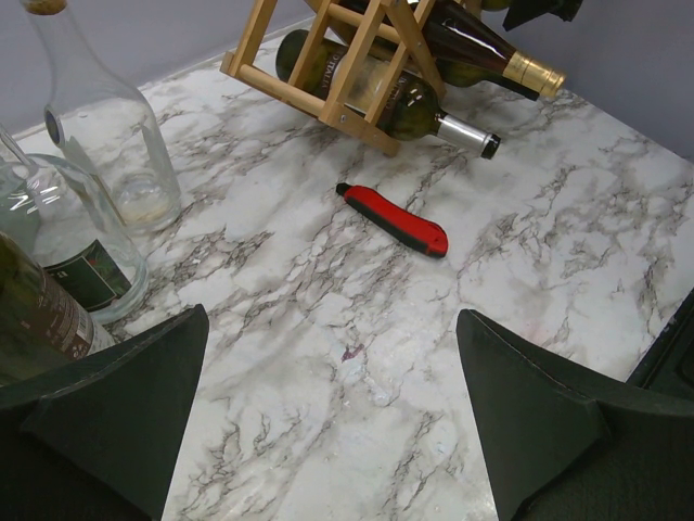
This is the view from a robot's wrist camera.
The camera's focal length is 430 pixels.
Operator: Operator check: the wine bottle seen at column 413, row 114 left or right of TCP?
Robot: right
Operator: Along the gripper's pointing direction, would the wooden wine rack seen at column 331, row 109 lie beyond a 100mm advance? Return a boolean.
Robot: true
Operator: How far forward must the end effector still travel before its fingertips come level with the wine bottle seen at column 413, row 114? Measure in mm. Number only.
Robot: 366
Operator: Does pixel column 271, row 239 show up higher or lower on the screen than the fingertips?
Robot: higher
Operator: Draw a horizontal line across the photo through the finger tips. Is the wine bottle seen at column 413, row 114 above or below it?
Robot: above
